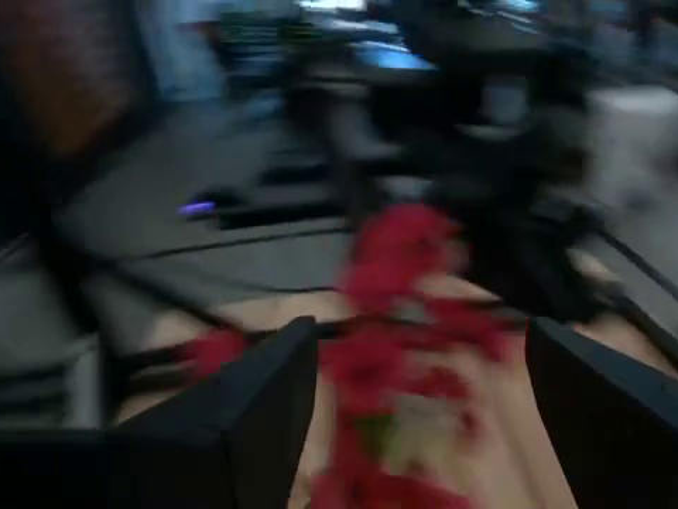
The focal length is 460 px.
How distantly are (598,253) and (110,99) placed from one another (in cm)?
420.7

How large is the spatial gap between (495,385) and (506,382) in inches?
0.59

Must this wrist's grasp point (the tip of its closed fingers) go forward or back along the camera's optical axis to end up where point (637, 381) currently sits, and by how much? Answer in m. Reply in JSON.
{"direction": "back", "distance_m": 0.039}

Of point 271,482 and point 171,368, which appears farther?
point 171,368

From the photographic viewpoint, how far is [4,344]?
2.21 metres

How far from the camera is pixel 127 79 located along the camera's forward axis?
15.467 ft

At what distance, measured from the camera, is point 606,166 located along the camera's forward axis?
8.709 feet

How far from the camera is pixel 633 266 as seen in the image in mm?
2138

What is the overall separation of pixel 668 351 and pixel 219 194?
33.69 inches

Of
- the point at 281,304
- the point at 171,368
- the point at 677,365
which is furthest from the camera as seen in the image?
the point at 281,304

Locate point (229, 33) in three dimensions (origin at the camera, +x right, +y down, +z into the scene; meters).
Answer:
(-0.998, -2.038, 4.352)

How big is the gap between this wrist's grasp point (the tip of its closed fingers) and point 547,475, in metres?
0.45

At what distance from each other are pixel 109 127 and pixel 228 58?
125.3cm

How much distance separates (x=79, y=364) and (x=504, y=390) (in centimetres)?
52.0

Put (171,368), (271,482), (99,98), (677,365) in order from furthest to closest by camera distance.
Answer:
(99,98) → (171,368) → (677,365) → (271,482)

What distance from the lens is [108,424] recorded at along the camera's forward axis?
0.60 m

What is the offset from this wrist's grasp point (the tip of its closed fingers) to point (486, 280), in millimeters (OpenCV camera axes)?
(72, -3, 175)

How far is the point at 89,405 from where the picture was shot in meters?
0.57

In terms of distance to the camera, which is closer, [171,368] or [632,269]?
[171,368]

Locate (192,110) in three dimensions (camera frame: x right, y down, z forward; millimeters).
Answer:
(-1538, -1523, 5058)

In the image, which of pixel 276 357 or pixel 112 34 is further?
pixel 112 34

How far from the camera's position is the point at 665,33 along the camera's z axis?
151.52 inches

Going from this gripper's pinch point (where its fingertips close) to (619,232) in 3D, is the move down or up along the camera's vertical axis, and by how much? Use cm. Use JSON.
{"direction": "up", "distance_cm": 14.2}

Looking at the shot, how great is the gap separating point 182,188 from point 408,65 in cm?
347.9

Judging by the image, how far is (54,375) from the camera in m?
0.67

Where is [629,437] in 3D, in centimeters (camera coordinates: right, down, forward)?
(4.4, 2.8, 6.5)

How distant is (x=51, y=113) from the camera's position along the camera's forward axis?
3.54 m
